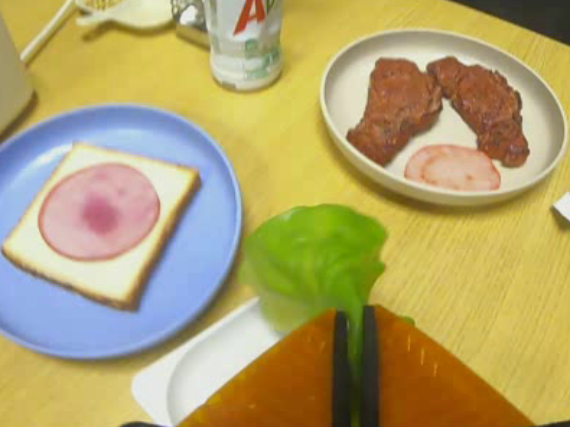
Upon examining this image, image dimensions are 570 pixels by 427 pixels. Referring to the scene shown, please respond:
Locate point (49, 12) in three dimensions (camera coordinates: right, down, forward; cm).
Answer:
(-31.5, -27.4, 50.3)

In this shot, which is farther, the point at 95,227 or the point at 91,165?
the point at 91,165

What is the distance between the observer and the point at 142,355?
0.832 feet

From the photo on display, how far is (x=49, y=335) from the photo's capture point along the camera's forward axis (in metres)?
0.248

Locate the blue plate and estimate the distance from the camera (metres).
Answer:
[6, 284], 0.266 metres

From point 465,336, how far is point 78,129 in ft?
1.030

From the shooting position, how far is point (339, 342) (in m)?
0.126

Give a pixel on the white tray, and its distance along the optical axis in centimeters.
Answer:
(194, 371), 24.2 centimeters

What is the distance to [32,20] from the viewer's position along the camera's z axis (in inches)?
19.22

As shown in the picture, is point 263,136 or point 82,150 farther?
point 263,136

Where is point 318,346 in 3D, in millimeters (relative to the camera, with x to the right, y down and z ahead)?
(8, 42, 124)

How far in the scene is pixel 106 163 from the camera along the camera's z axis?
31.2 cm

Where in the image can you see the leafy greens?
(313,260)

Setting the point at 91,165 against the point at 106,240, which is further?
the point at 91,165

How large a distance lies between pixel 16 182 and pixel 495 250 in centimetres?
34.5

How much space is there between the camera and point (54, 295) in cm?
26.7

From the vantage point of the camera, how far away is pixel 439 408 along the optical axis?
0.296 ft

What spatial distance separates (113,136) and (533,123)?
13.45 inches

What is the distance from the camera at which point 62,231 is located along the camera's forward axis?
0.907ft

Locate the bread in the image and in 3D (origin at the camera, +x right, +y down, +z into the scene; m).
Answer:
(136, 248), at (-0.089, 0.027, 0.274)

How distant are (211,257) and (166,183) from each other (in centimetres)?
6.4
